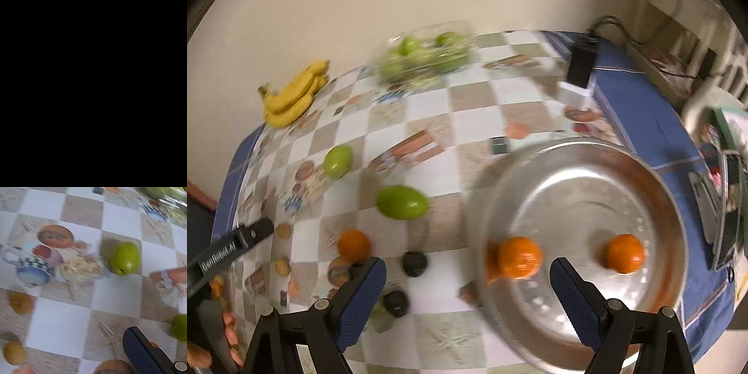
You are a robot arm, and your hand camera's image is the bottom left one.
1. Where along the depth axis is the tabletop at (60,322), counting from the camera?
About 209 mm
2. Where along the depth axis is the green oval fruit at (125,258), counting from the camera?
About 225 mm
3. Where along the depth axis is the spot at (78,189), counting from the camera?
About 301 mm
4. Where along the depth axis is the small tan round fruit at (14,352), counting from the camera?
About 165 mm
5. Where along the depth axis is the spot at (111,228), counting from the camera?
About 280 mm
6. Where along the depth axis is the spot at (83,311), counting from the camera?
About 221 mm
